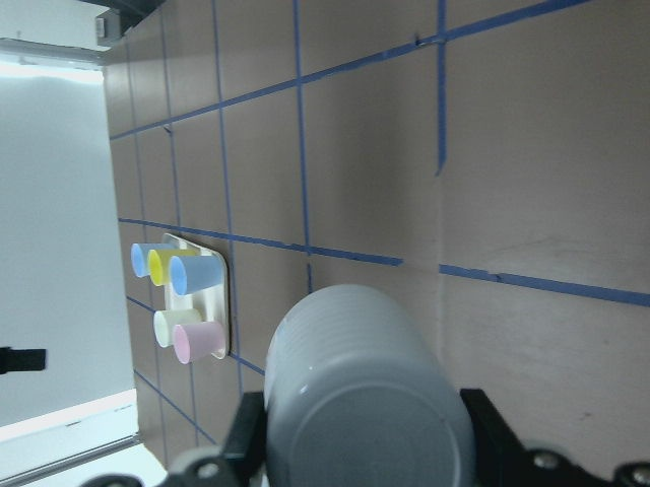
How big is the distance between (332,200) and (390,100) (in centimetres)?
15.9

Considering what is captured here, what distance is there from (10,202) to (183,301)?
2.239 ft

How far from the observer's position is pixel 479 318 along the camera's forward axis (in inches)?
18.98

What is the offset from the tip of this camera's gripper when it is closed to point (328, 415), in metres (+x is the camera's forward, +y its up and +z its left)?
(-0.039, 0.013, 0.011)

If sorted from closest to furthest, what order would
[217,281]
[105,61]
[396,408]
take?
[396,408] < [217,281] < [105,61]

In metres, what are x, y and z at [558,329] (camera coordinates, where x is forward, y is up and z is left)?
(0.420, -0.076, -0.206)

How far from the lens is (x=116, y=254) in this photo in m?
1.511

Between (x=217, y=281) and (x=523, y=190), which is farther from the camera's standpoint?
(x=217, y=281)

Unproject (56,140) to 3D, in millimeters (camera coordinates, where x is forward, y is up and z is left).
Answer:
(1407, 309, 808)

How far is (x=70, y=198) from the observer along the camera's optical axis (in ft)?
4.705

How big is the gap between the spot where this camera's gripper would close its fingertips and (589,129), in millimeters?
335

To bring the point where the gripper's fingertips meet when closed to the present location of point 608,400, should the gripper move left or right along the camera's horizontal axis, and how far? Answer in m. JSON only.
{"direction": "right", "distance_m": 0.224}

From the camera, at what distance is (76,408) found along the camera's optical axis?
4.811ft

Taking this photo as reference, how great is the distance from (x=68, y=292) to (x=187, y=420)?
601mm

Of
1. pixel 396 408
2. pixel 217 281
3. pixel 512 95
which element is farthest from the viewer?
pixel 217 281

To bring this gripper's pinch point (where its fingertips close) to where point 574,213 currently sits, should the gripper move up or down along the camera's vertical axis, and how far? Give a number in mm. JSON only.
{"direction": "up", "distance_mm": 83}

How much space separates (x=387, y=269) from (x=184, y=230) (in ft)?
2.006

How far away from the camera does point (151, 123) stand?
112.4 cm

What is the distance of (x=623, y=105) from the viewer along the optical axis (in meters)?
0.362

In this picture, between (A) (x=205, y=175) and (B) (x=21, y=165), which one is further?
(B) (x=21, y=165)

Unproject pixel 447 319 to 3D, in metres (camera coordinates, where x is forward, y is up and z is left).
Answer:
(0.514, -0.082, -0.131)

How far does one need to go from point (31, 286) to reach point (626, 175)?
1.513 m

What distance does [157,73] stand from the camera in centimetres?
106.1

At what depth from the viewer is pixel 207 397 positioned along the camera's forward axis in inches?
41.28

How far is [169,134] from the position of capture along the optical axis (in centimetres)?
104.8

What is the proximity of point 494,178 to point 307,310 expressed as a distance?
341mm

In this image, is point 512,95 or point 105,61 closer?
point 512,95
